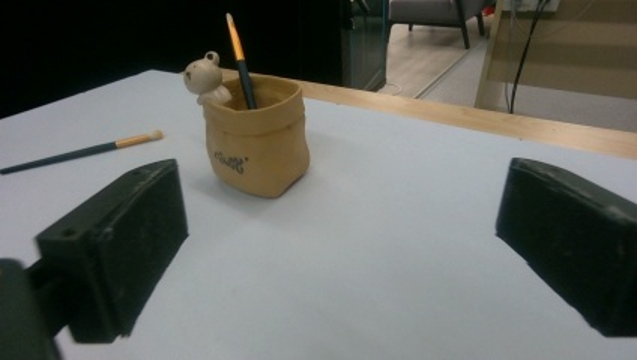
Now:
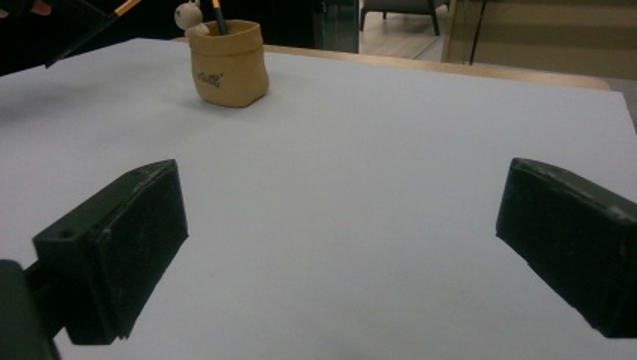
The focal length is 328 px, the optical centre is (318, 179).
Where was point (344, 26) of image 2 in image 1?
[372, 38]
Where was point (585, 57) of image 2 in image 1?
out of view
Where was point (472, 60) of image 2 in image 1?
[517, 83]
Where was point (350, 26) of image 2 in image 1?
[379, 38]
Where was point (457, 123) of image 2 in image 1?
hidden
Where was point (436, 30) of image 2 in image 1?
[466, 44]
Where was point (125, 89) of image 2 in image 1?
[125, 152]
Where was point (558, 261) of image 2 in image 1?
on the gripper
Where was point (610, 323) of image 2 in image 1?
on the gripper
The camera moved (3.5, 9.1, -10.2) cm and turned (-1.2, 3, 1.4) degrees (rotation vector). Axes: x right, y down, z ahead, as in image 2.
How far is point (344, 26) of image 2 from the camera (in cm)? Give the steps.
Same point in image 1: (372, 38)
Lens distortion: small
Without the rotation = (372, 38) rotated by (1.2, -3, -1.4) degrees = (351, 30)
Disparity in x = 351 - 344 = 7 px, too small to triangulate
Estimated depth: about 203.6 cm
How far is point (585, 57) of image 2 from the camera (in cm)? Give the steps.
Same point in image 1: out of view, so can't triangulate
Estimated depth: about 121.6 cm
